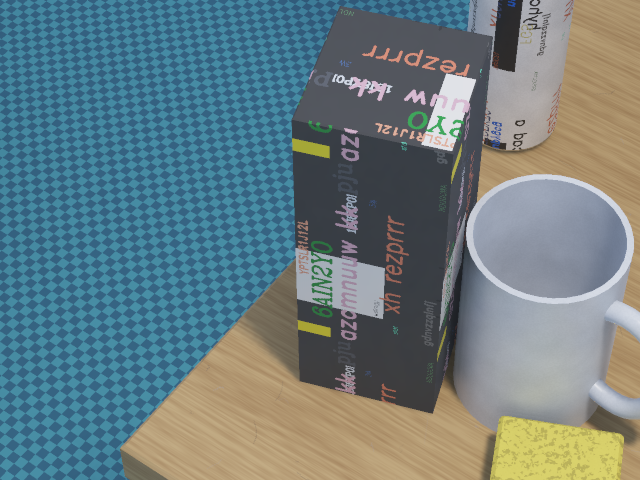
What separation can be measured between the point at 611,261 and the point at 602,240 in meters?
0.011

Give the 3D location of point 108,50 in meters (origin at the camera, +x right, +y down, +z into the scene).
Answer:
(-0.248, -0.222, 1.983)

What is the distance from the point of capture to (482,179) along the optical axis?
91.4 cm

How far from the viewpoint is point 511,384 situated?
0.777 m

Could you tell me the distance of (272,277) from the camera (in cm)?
176.8

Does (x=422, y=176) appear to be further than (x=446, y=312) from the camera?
No

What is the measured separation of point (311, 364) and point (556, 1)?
8.57 inches

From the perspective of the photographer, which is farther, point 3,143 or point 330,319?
point 3,143

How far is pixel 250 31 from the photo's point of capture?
78.78 inches

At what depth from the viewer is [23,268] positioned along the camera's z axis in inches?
70.01

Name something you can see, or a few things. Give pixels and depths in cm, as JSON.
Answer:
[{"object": "box", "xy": [386, 202], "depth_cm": 70.7}]

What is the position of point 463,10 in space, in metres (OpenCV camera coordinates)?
(0.172, -0.275, 2.021)

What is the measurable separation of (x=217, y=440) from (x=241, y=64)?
1195mm

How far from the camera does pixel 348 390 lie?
2.703ft

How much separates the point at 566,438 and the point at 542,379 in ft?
0.106

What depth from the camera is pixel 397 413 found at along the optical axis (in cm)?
81.9

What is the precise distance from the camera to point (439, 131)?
2.228 ft

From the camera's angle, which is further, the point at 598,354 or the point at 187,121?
the point at 187,121
